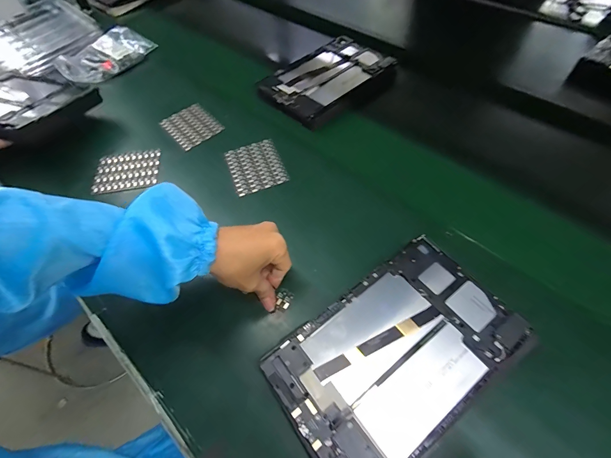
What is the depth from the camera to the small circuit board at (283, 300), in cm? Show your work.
Edge pixels: (282, 288), (275, 312)
True size across the line of sight ≈ 3.0 cm
Apparent size = √((282 - 275)² + (312 - 288)²) = 25 px
Focal length ≈ 320 px
Distance = focal length · true size / apparent size = 320 · 3.0 / 25 = 38.4 cm
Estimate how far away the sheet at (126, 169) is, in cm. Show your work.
Edge pixels: (93, 176), (159, 166)
True size across the line of sight ≈ 10.8 cm
Apparent size = √((159 - 93)² + (176 - 166)²) = 67 px
Distance = focal length · true size / apparent size = 320 · 10.8 / 67 = 51.6 cm
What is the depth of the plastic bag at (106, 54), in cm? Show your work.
Edge pixels: (65, 78), (143, 36)
True size across the line of sight ≈ 19.4 cm
Apparent size = √((143 - 65)² + (78 - 36)²) = 89 px
Distance = focal length · true size / apparent size = 320 · 19.4 / 89 = 69.8 cm
